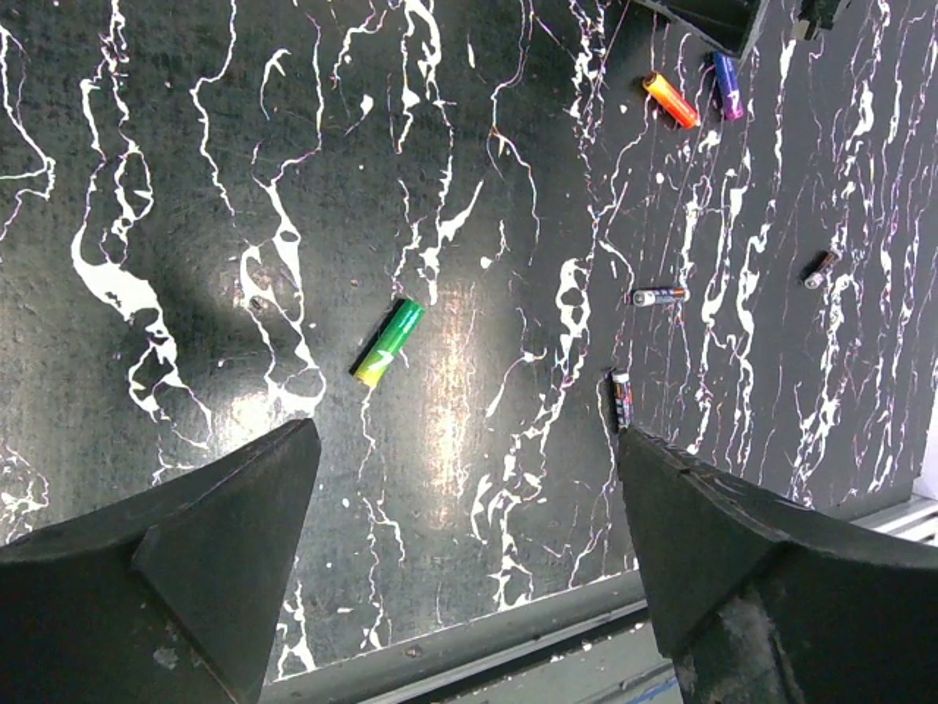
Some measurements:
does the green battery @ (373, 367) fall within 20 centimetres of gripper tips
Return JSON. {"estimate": true}
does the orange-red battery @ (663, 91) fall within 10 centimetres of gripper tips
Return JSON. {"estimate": false}
